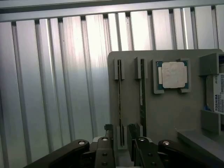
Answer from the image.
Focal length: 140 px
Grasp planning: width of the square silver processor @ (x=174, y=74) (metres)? about 0.040 meters
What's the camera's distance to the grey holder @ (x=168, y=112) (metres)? about 0.240 meters
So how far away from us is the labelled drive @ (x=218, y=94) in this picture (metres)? about 0.209 meters
